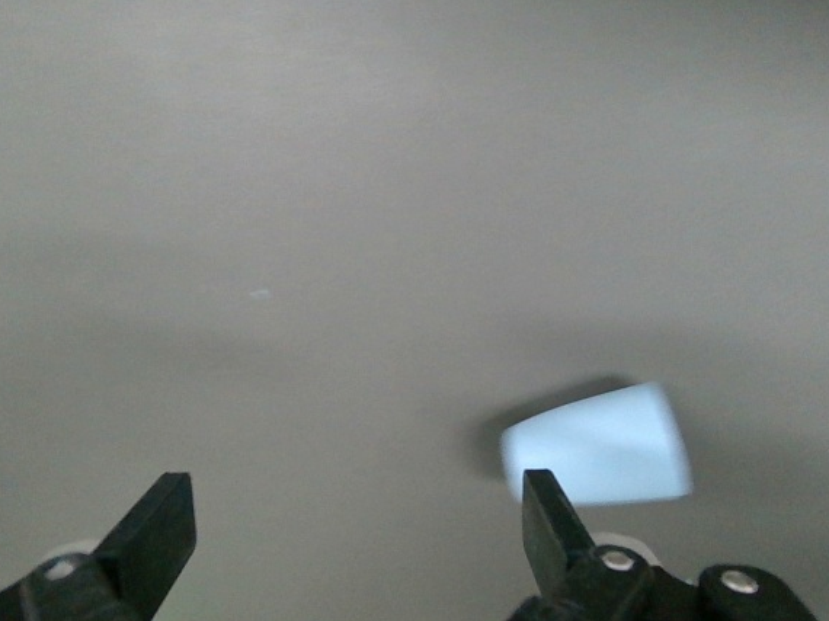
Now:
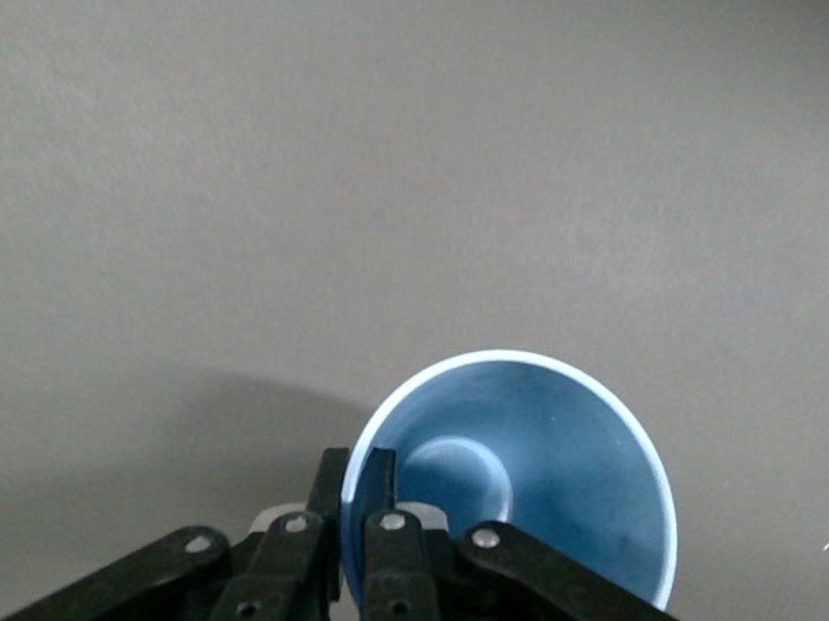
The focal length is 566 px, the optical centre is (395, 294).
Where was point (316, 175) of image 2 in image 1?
[449, 210]
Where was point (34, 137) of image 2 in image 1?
[295, 205]
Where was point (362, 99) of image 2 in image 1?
[477, 157]
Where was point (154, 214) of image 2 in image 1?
[360, 241]
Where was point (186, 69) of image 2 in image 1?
[370, 154]
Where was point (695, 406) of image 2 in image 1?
[726, 349]
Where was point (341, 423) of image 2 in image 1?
[471, 356]
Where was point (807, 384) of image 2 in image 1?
out of view
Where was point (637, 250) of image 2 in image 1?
[682, 241]
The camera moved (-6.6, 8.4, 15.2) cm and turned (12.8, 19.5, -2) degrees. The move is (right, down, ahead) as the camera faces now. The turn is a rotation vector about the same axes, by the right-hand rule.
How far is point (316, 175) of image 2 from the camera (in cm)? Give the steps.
Same point in image 1: (449, 210)
Lens distortion: small
Corrected for the turn = (449, 210) rotated by (-12.8, -19.5, 2) degrees = (254, 336)
Parallax in y = 336 − 175 = 161 px
Pixels from centre = 336 − 294 = 42 px
Depth = (focal length × move down − pixels from centre × move ahead) / parallax = (566 × 8.4 − 42 × 15.2) / 161 = (4754.4 − 638.4) / 161 = 4116 / 161 = 25.6 cm
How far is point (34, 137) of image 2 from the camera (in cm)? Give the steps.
Same point in image 1: (295, 205)
Lens distortion: small
Corrected for the turn = (295, 205) rotated by (-12.8, -19.5, 2) degrees = (78, 323)
Parallax in y = 323 − 137 = 186 px
Pixels from centre = 323 − 294 = 29 px
Depth = (focal length × move down − pixels from centre × move ahead) / parallax = (566 × 8.4 − 29 × 15.2) / 186 = (4754.4 − 440.8) / 186 = 4313.6 / 186 = 23.2 cm
